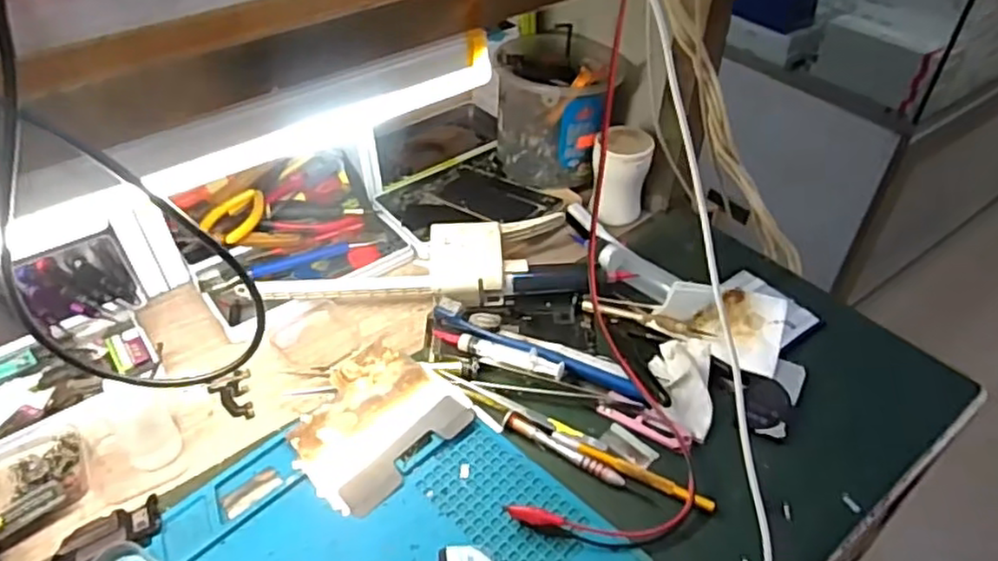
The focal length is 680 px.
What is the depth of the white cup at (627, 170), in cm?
64.9
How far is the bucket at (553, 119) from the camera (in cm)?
68.5
